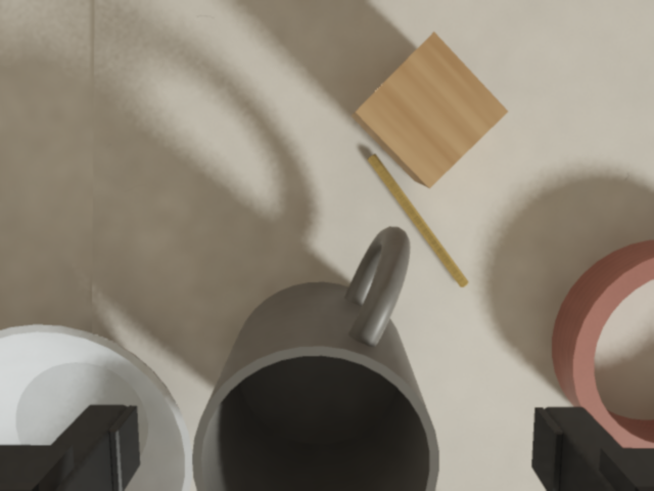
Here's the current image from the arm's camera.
Is the mug at (322,397) less than 20 cm out from the lens?
A: No B: Yes
A
How far off is the cube at (429,112) from whoever took this picture?
A: 48.7 cm B: 21.3 cm C: 32.2 cm D: 73.7 cm
B
Quick one: depth of the bowl at (80,378)?
A: 12.4 cm B: 57.5 cm C: 26.7 cm D: 5.7 cm
C
Less than 20 cm between the lens and the point at (22,215)?
A: No B: Yes
A
What's the range from the camera to the point at (453,12)?
A: 44.7 cm B: 13.3 cm C: 7.2 cm D: 24.4 cm
D
Determine the distance from the cube at (429,112) to the point at (578,231).
A: 16.9 cm B: 29.6 cm C: 9.6 cm D: 52.0 cm
C
For this image, determine the depth of the point at (69,1).
A: 39.3 cm B: 63.4 cm C: 24.4 cm
C
